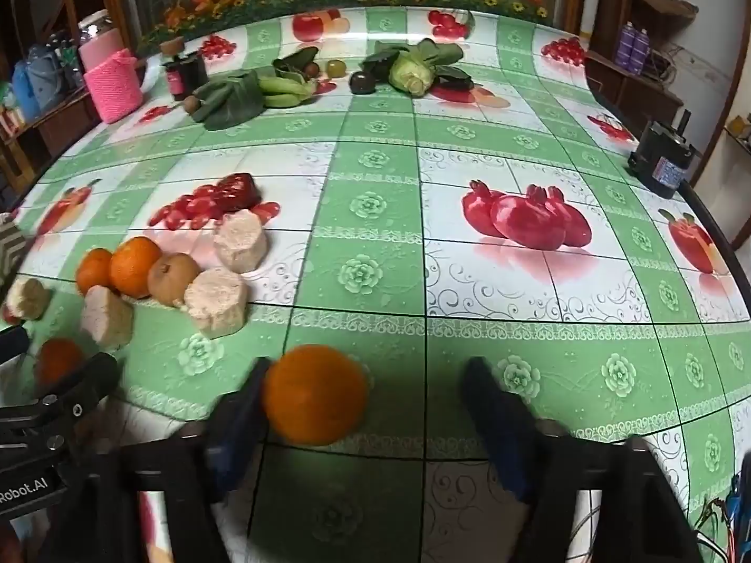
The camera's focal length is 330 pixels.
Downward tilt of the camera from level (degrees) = 53
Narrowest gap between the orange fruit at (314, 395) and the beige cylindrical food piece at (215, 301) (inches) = 1.6
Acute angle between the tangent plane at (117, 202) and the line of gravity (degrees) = 90
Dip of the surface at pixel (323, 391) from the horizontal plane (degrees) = 23
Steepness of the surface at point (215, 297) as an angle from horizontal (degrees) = 10
